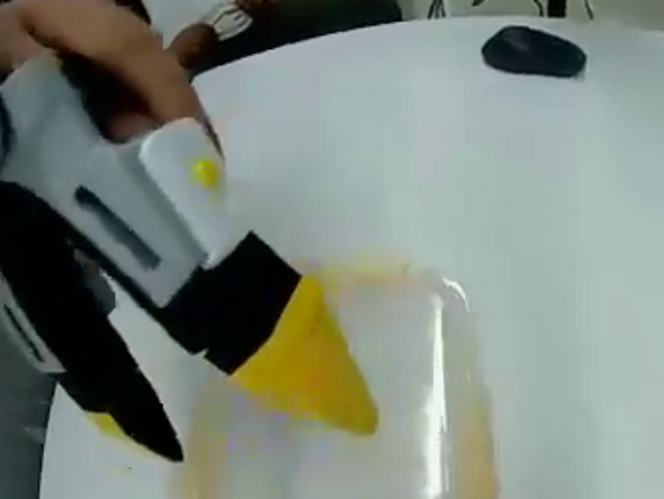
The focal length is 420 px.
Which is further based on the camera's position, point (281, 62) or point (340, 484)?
point (281, 62)

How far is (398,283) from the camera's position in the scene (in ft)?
0.821

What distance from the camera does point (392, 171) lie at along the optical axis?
0.309 m

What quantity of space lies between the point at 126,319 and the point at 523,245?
0.990 ft

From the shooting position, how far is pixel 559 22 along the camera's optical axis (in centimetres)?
41.2

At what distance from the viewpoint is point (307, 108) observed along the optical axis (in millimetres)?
403

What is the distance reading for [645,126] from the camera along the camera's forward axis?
0.906ft

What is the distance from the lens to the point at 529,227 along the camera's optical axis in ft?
0.809

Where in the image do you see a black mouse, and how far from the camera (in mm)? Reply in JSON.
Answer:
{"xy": [531, 50], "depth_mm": 344}

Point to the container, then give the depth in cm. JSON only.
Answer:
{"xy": [358, 488], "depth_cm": 18.7}

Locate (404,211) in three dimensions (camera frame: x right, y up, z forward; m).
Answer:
(0.048, 0.026, 0.283)

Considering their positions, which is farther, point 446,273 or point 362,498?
point 446,273

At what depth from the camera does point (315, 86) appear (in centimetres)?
42.7

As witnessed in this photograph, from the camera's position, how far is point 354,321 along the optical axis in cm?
24.4

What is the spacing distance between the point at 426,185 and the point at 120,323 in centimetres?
26.2

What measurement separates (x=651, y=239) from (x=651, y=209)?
28 mm

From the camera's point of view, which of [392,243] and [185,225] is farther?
[392,243]

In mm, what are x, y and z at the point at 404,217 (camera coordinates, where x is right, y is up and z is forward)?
(48, 22, 279)

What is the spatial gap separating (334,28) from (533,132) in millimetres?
710
